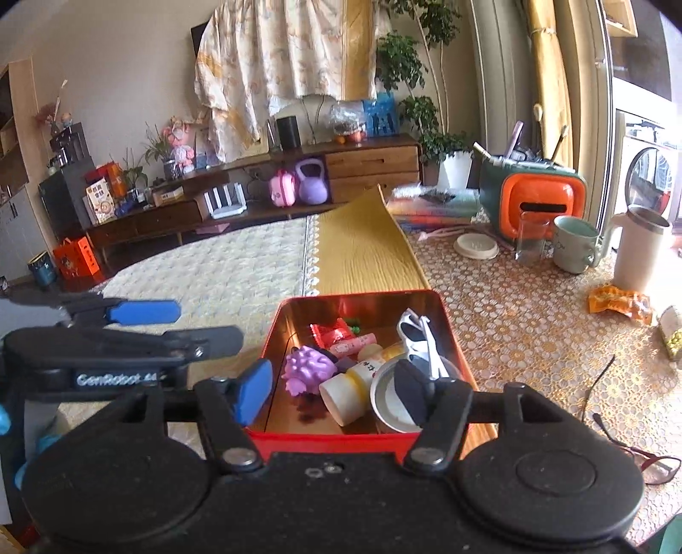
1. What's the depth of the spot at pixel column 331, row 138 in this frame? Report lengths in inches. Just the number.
72.9
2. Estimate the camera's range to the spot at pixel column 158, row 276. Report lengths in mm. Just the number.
625
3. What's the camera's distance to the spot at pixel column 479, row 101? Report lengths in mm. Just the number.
1384
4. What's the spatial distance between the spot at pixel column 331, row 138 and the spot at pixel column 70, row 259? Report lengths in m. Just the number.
2.260
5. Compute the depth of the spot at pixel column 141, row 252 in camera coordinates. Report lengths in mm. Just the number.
2068
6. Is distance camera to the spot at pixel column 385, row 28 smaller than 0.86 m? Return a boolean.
False
